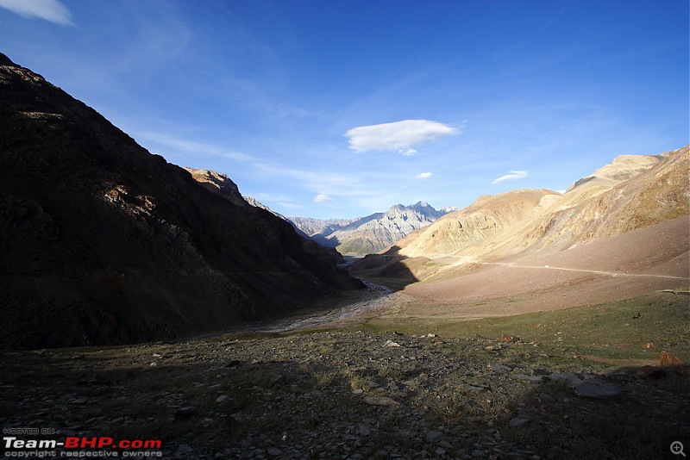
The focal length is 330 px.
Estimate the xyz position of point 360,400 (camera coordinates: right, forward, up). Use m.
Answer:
(0.53, 10.91, -5.67)

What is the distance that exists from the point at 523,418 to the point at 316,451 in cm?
588

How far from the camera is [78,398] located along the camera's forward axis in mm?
11109

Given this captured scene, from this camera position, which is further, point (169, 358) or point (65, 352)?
point (65, 352)

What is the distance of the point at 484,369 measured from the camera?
14.5 m

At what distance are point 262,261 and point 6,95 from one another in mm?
49799

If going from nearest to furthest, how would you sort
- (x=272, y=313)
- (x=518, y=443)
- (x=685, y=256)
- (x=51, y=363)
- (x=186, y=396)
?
1. (x=518, y=443)
2. (x=186, y=396)
3. (x=51, y=363)
4. (x=685, y=256)
5. (x=272, y=313)

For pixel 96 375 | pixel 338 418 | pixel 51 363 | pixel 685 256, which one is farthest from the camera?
pixel 685 256

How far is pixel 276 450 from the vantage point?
7.71 m

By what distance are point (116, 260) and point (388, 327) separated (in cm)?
3570

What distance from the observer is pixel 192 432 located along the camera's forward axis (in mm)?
8414

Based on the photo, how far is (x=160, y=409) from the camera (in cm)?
1002

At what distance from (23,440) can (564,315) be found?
34.5 meters

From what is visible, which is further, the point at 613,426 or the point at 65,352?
the point at 65,352

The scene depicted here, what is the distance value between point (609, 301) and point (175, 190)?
235 feet

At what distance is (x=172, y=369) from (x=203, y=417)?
8404 mm

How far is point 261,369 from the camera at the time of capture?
14.9 meters

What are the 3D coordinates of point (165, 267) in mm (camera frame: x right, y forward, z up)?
(-25931, 47219, -5410)

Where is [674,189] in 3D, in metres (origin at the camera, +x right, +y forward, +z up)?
(56.01, 55.59, 6.81)

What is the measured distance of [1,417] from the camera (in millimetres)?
8727

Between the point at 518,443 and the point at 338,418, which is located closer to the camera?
the point at 518,443

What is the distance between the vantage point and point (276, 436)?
8.43m

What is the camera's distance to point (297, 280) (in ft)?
247
